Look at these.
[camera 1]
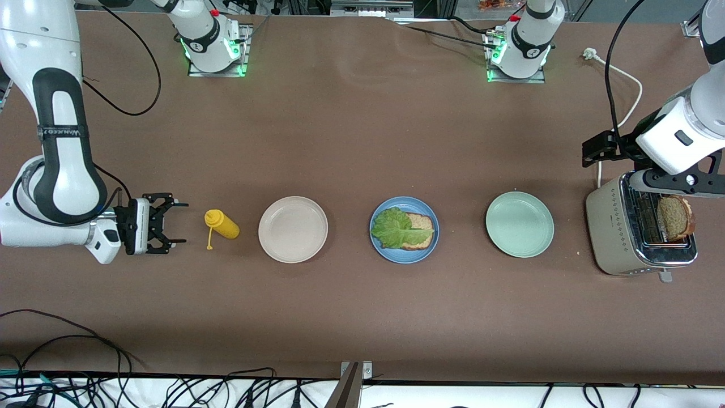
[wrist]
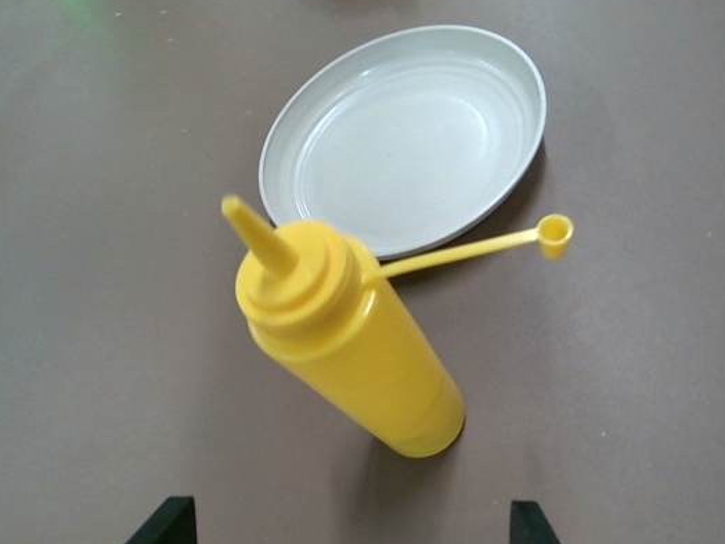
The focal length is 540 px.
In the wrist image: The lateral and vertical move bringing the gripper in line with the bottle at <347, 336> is 0.3 cm to the left and 5.4 cm up.
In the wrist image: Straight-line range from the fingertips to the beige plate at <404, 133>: 28.1 cm.
